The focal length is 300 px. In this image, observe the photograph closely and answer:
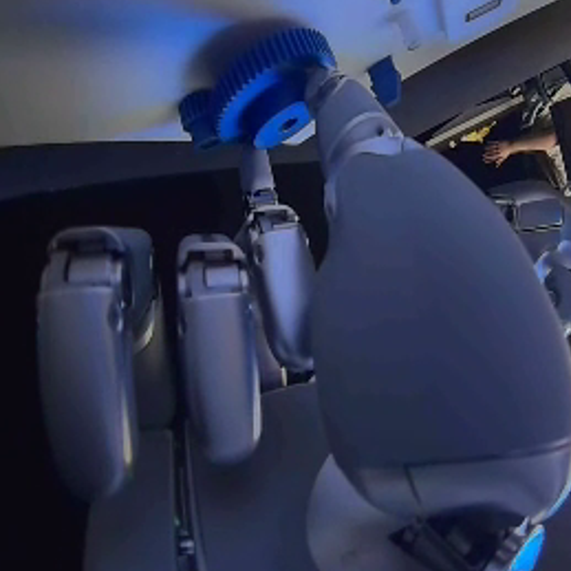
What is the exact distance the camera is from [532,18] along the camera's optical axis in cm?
15.3

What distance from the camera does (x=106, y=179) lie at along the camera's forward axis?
7.79 inches

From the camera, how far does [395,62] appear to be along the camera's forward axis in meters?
0.179

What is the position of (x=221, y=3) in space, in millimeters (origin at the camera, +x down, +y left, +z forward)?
(-77, 26, 83)

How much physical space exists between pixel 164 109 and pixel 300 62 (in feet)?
0.243

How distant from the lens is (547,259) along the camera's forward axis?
0.178m

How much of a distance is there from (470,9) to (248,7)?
0.129 meters

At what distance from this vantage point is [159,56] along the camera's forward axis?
98mm

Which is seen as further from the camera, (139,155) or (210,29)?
(139,155)

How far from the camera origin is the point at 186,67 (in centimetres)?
11.1

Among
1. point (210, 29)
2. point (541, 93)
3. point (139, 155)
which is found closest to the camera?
point (210, 29)

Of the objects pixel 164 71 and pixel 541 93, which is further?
pixel 541 93

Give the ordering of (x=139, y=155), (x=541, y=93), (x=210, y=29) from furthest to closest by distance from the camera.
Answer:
(x=541, y=93) → (x=139, y=155) → (x=210, y=29)

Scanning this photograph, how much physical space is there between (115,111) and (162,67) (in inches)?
1.27

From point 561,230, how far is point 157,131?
0.992 feet

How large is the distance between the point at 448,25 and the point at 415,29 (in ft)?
0.102

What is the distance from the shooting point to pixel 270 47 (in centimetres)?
10.5

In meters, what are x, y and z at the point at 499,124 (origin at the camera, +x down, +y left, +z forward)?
(-0.678, -1.180, 1.239)

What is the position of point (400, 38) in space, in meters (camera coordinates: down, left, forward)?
(-0.121, -0.069, 0.145)

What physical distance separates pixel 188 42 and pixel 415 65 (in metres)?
0.187

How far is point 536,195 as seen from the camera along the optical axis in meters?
0.177

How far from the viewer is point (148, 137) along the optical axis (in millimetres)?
155

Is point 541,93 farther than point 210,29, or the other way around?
point 541,93
